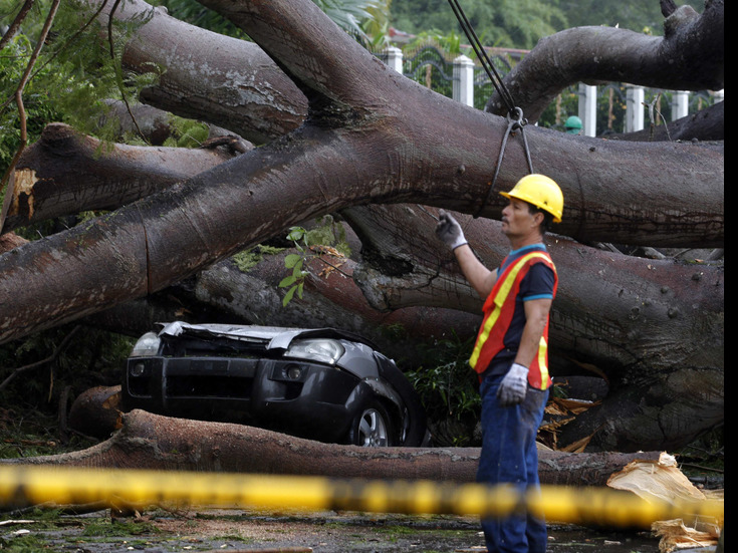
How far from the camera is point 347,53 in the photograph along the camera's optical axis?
416 inches

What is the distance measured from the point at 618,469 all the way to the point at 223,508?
2.23 m

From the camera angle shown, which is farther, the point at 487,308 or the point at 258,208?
the point at 258,208

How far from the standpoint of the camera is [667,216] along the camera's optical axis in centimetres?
1228

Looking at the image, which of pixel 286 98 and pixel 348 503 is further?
pixel 286 98

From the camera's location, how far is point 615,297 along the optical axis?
12.8 m

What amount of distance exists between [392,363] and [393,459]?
3.31m

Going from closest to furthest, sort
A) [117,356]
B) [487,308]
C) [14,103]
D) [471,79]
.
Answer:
[487,308]
[14,103]
[117,356]
[471,79]

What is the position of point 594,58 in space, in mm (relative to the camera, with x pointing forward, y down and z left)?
(15920, -1780, -1845)

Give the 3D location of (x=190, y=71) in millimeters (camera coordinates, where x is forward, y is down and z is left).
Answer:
(12543, -1321, 1153)

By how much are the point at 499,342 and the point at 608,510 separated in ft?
6.41

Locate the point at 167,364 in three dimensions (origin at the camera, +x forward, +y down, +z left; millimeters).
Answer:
(12377, 562, 1285)

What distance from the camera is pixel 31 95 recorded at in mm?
14855

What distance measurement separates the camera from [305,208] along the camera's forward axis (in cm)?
1057

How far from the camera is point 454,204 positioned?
1165cm

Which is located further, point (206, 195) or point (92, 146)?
point (92, 146)

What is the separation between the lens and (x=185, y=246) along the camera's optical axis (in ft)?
32.5

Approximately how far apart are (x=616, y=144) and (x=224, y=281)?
395 cm

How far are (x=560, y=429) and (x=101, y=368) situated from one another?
5.51 metres

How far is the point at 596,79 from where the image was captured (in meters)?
16.5

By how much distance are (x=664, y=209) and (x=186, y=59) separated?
3.21m

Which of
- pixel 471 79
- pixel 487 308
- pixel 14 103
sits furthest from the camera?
pixel 471 79

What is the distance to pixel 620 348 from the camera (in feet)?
42.6
